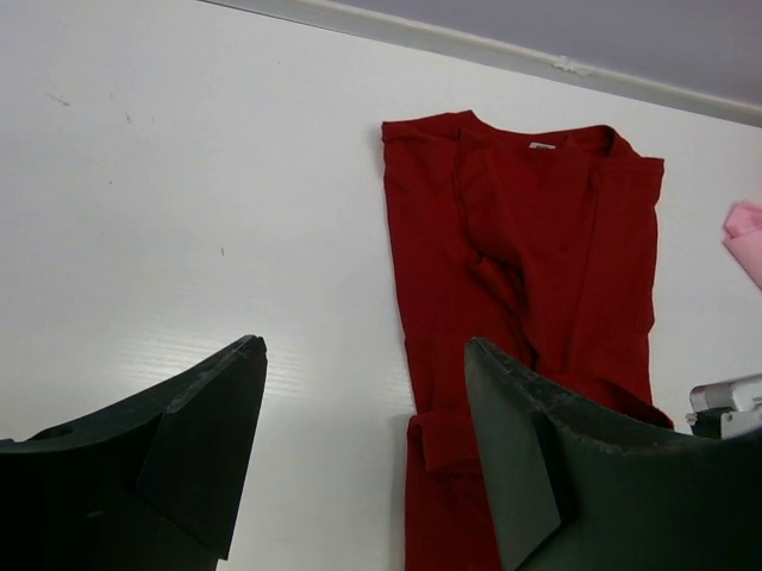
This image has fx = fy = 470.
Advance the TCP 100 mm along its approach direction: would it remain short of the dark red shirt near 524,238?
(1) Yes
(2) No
1
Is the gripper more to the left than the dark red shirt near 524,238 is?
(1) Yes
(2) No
1
